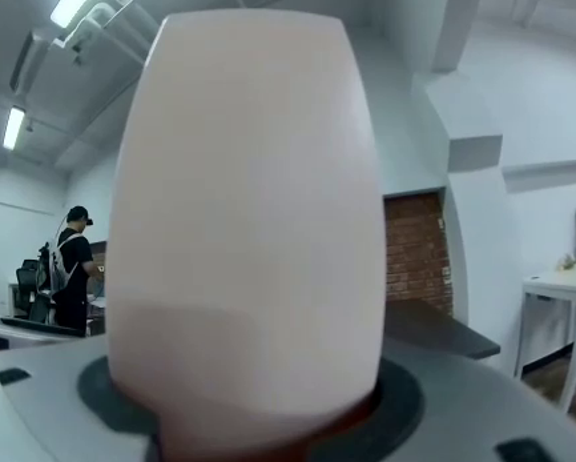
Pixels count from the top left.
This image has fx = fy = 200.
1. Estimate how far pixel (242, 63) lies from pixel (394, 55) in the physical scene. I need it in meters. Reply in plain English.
The direct distance between pixel (394, 55) and pixel (242, 63) works out to 2.12 metres.
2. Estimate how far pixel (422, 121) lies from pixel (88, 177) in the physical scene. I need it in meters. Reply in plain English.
The direct distance between pixel (88, 177) and pixel (422, 121) works out to 4.60 metres.
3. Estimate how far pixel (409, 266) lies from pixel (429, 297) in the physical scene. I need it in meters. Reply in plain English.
The direct distance between pixel (429, 297) and pixel (409, 266) works out to 0.25 metres.
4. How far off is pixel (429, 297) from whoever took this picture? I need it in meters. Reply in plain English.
In this image, the depth of pixel (429, 297) is roughly 1.20 metres.
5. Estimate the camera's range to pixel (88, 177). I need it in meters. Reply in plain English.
The range from the camera to pixel (88, 177) is 2.41 metres.
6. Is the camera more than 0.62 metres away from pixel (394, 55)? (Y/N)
Y
